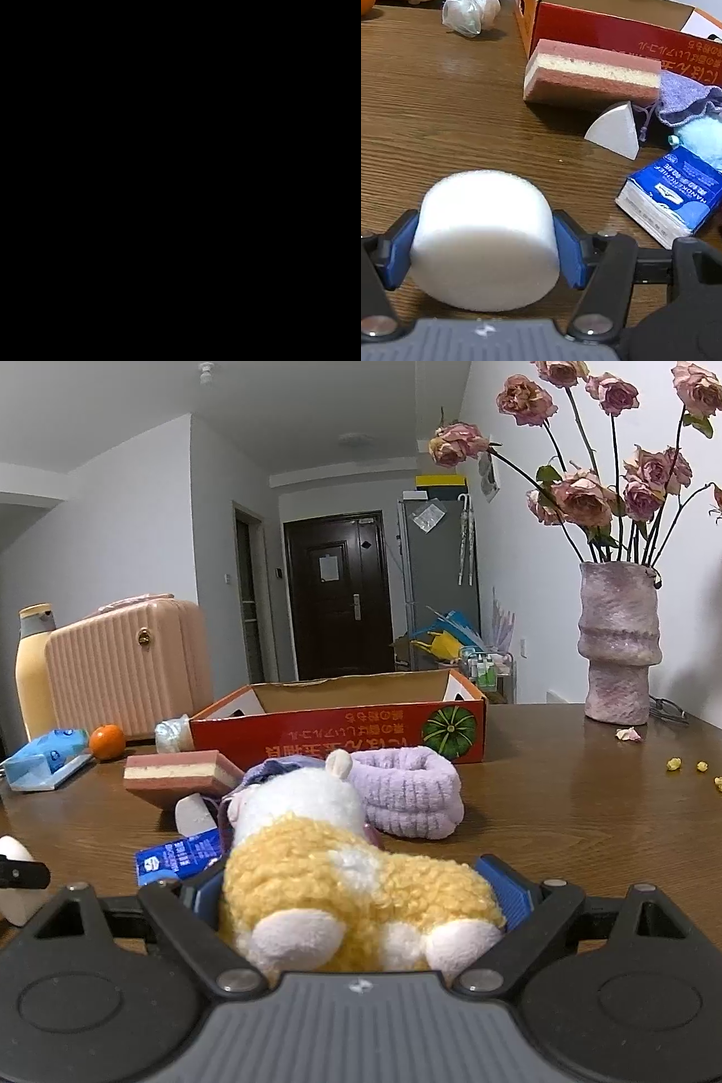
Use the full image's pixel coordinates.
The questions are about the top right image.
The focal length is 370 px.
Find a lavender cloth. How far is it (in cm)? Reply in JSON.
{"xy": [686, 97], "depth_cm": 26.6}
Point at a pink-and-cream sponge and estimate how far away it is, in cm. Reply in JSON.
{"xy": [592, 77], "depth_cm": 25.5}
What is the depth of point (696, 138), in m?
0.25
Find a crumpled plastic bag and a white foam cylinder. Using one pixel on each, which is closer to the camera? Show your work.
Crumpled plastic bag: at (469, 10), depth ≈ 40.9 cm
White foam cylinder: at (484, 235), depth ≈ 11.9 cm
Compare the depths: 11.9 < 40.9
Closer to the camera: white foam cylinder
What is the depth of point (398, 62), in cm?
35.5
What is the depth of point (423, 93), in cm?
31.0
